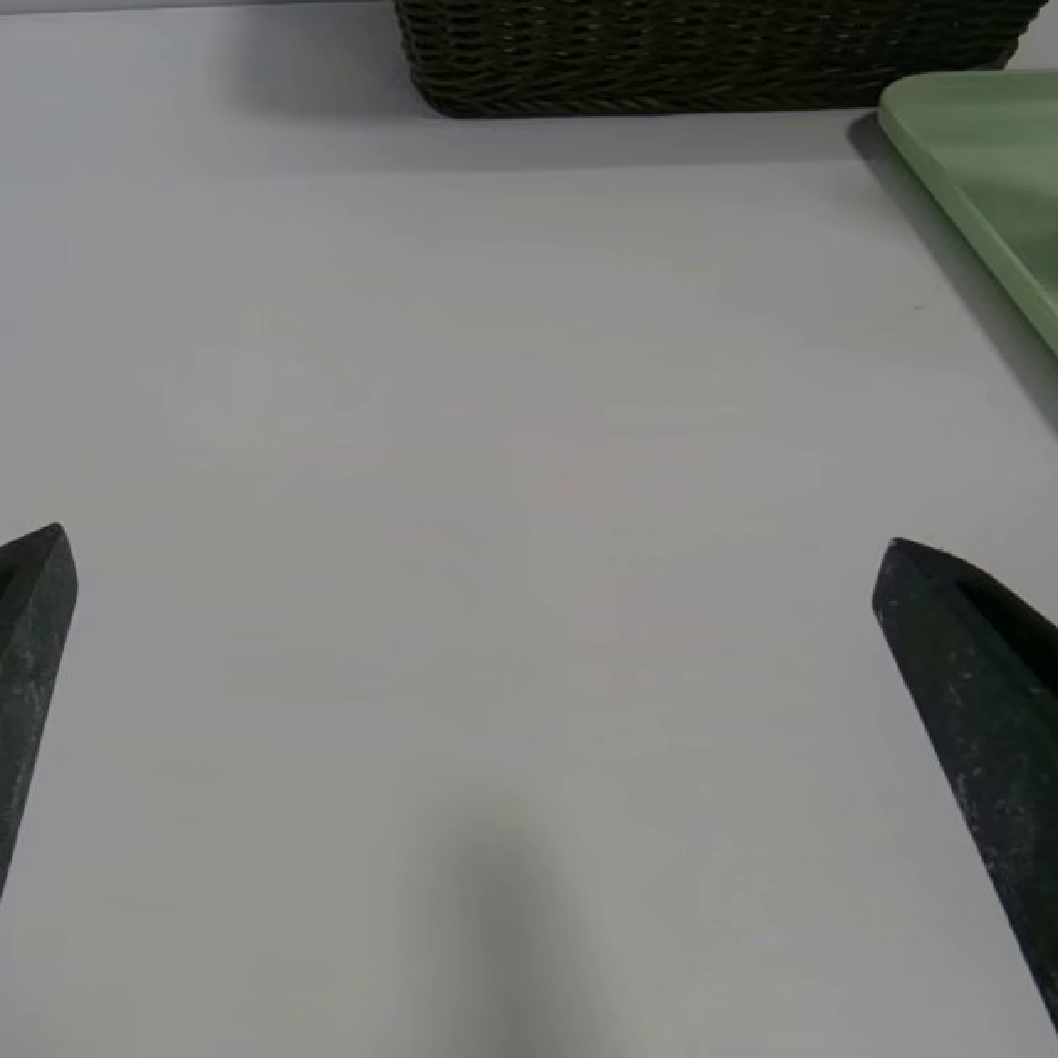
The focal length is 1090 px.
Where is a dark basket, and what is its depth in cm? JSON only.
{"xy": [519, 47], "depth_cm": 41.1}
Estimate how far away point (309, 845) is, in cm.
20.2
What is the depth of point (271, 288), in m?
0.35
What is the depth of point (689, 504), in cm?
26.5
